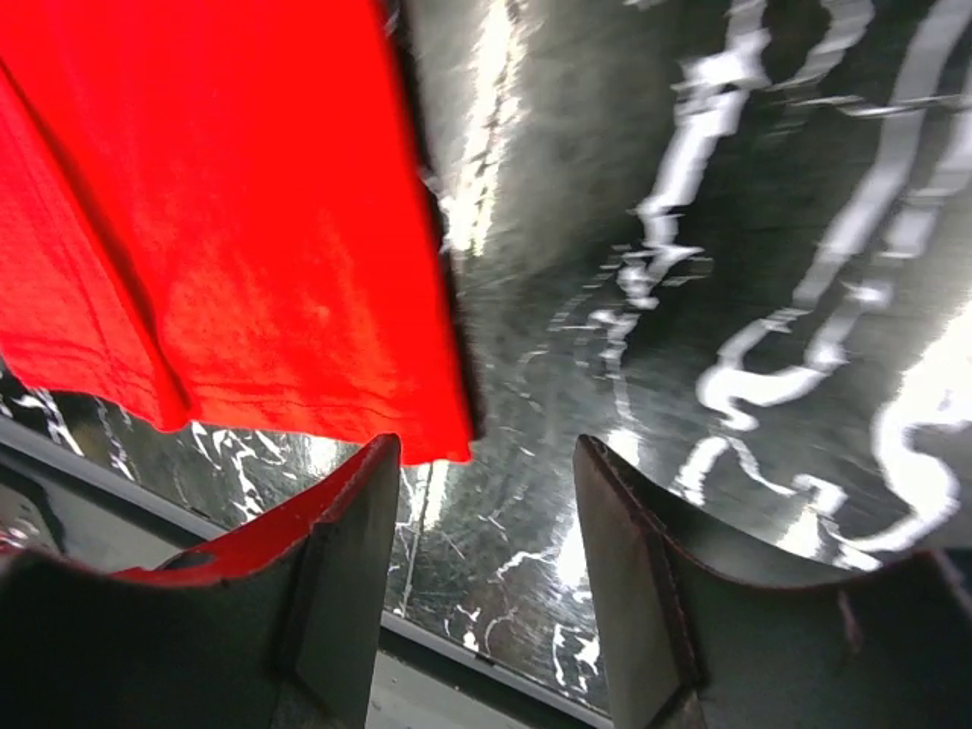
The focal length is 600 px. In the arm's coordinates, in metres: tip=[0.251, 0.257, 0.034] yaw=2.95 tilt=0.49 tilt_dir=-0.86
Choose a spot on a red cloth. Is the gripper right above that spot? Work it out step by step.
Red cloth: pixel (217, 249)
Spot straight below the gripper: (524, 387)
Offset right in the image ~ -0.100 m
Offset up in the image ~ 0.029 m
Image right, in the arm's axes = (cos(yaw), sin(yaw)) = (cos(2.95), sin(2.95)) = (-0.982, 0.190)
Image up, in the arm's axes = (-sin(yaw), cos(yaw)) = (-0.190, -0.982)
Move = offset right * image right + offset up * image up = -0.100 * (-0.982, 0.190) + 0.029 * (-0.190, -0.982) = (0.093, -0.047) m
Goal = tip + move = (0.251, 0.257) + (0.093, -0.047) = (0.344, 0.210) m
Length of the move = sqrt(0.093**2 + (-0.047)**2) = 0.104 m
Lined up (within 0.02 m)? 0.104 >= 0.02, so no
